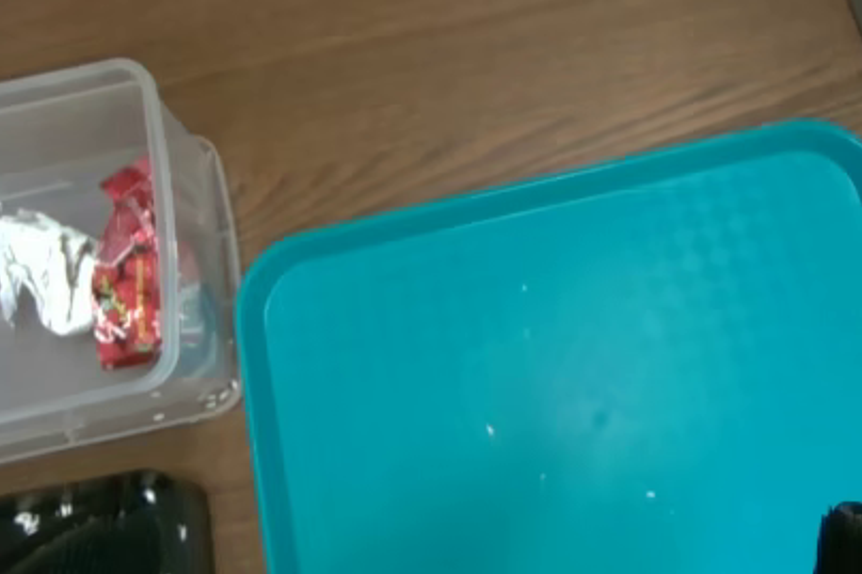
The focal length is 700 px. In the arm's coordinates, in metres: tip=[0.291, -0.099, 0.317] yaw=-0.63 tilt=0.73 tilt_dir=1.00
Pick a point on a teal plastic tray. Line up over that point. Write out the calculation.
Teal plastic tray: pixel (604, 361)
Spot straight below the gripper: (514, 490)
Gap right in the image ≈ 0.054 m
Gap up in the image ≈ 0.075 m
Image right, in the arm's axes = (cos(yaw), sin(yaw)) = (cos(-0.63), sin(-0.63)) = (0.808, -0.589)
Image up, in the arm's axes = (-sin(yaw), cos(yaw)) = (0.589, 0.808)
Move = gap right * image right + gap up * image up = 0.054 * (0.808, -0.589) + 0.075 * (0.589, 0.808) = (0.088, 0.029) m
Goal = tip + move = (0.291, -0.099) + (0.088, 0.029) = (0.379, -0.070) m
Length of the move = sqrt(0.088^2 + 0.029^2) = 0.093 m
Already lined up (within 0.02 m)? 0.093 >= 0.02, so no
